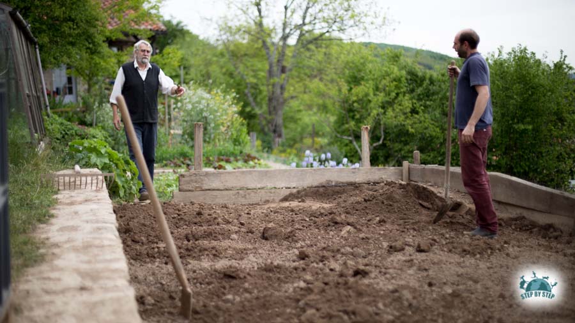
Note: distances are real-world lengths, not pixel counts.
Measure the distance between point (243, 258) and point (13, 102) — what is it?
501 cm

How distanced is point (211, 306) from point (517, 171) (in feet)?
31.5

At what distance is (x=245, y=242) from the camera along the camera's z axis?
15.8 ft

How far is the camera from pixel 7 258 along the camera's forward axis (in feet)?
7.78

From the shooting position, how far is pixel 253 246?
4.62 meters

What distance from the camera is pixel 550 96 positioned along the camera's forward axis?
35.7 feet

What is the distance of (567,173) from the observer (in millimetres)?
10891

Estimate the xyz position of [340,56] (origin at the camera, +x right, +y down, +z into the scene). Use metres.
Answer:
(2.23, -4.39, 24.06)

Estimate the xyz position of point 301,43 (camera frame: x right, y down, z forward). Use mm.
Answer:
(692, -5672, 27750)

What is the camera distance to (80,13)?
13.3m

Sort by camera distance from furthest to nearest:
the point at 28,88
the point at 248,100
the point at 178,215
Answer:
the point at 248,100, the point at 28,88, the point at 178,215

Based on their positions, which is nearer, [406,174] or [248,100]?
[406,174]

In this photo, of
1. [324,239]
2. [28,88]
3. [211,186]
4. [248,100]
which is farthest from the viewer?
[248,100]

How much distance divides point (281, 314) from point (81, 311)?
1.03 meters

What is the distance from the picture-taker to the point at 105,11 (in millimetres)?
16453

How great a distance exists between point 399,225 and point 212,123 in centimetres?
987

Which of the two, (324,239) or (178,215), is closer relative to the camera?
(324,239)

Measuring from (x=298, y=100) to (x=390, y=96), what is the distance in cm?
1607

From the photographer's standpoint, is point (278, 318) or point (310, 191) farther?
point (310, 191)

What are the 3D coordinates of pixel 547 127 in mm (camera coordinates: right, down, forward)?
(4927, -635, 10914)

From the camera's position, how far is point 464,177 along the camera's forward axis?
16.6 ft

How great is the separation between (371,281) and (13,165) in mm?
4023

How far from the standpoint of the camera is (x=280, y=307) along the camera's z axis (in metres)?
3.09
